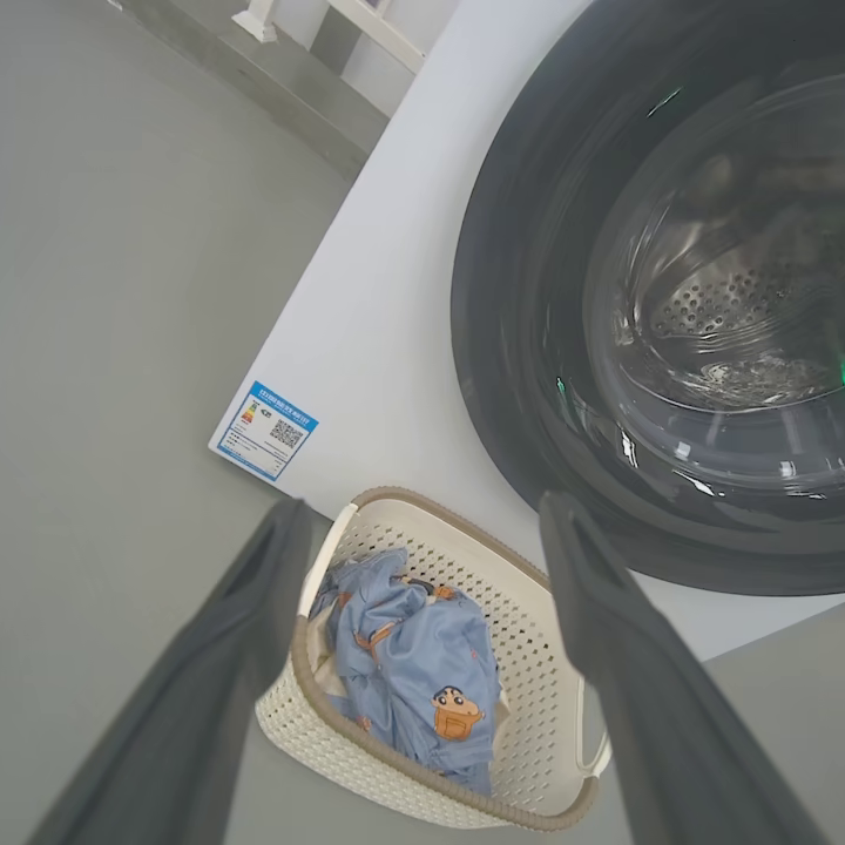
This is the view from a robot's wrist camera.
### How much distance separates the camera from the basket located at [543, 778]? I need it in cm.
About 48.6 centimetres from the camera.

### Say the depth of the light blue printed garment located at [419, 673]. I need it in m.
The camera is 0.475 metres from the light blue printed garment located at [419, 673].

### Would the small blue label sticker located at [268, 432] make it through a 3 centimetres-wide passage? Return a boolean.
false

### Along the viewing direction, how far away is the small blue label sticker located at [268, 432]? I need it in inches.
Estimated at 21.0 inches.

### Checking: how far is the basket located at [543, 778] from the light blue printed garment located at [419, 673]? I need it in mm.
Somewhere around 143 millimetres.

